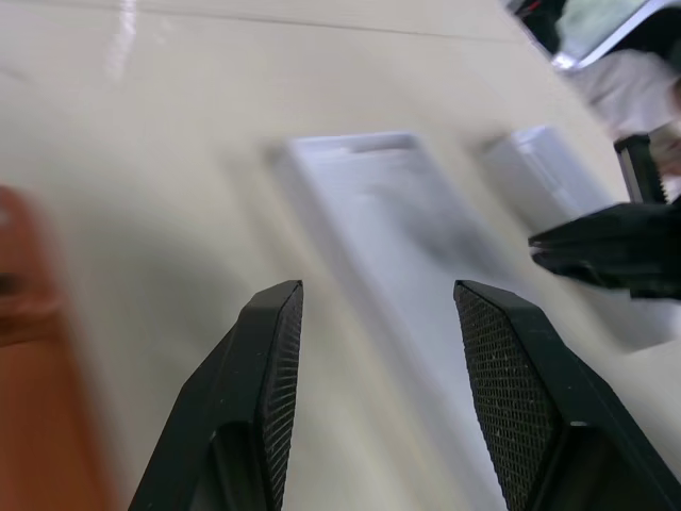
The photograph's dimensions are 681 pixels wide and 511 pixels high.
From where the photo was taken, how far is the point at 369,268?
19.4 centimetres

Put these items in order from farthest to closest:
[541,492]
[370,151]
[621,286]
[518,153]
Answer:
[518,153]
[370,151]
[621,286]
[541,492]

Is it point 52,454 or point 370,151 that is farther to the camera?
point 370,151

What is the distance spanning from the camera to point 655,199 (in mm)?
193

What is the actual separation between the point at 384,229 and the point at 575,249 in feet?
0.282

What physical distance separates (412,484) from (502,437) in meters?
0.090

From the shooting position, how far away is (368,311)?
0.593 ft

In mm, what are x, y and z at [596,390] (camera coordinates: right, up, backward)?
(37, -20, -61)

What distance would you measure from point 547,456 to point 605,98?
3.479 ft

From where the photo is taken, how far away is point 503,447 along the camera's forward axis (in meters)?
0.074

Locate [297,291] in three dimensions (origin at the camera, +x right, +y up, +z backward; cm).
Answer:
(-1.1, -0.9, -11.1)

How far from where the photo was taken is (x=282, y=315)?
78 millimetres

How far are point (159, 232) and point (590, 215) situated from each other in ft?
0.546

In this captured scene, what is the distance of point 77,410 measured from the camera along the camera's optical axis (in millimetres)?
105

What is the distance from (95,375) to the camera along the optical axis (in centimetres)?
11.5

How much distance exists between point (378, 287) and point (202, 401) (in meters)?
0.133

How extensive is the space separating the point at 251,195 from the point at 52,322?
0.297ft

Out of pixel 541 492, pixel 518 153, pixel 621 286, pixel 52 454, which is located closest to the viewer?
pixel 541 492

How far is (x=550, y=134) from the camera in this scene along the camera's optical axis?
0.363 m

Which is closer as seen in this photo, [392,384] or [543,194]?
[392,384]

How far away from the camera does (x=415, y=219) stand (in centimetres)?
23.1

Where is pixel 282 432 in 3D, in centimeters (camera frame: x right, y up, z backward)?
(-1.0, -3.0, -7.3)
